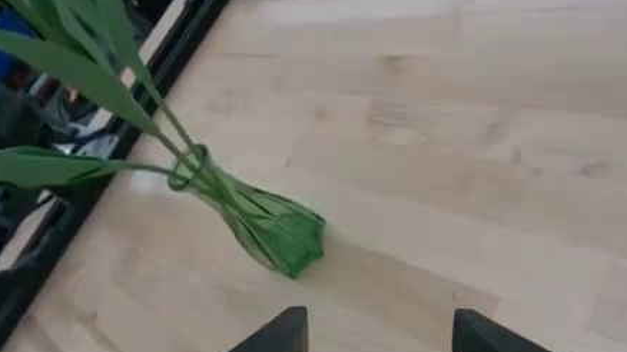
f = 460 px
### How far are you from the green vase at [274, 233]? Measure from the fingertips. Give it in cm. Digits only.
25.7

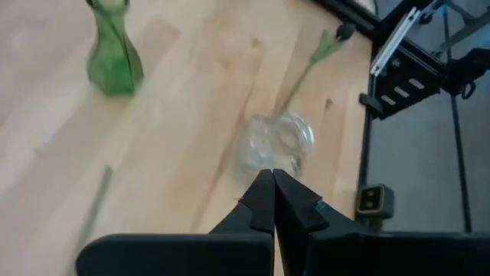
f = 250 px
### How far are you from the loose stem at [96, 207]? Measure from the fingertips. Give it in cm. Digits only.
24.3

